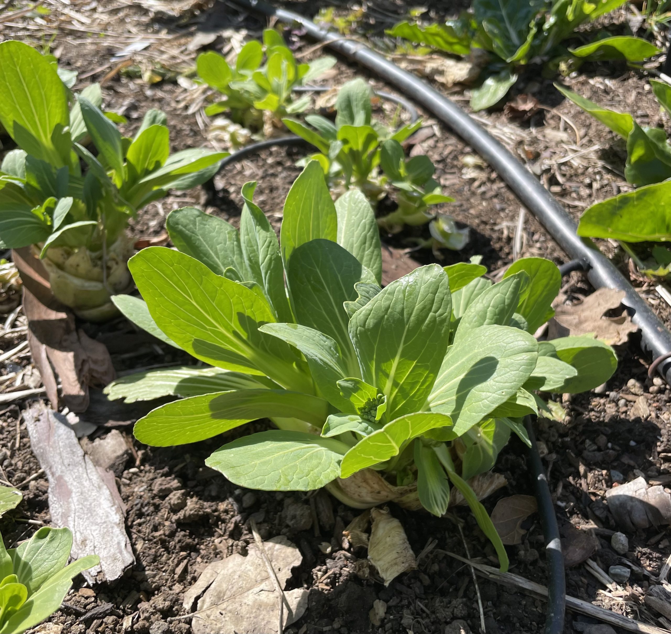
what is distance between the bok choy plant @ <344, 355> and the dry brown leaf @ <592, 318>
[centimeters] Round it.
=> 18 centimeters
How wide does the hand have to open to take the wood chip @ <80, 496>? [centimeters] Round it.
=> 4 centimeters
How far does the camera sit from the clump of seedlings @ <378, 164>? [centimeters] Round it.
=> 61 centimeters
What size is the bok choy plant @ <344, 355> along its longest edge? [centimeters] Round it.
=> 24 centimeters
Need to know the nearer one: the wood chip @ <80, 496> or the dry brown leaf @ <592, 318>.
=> the wood chip
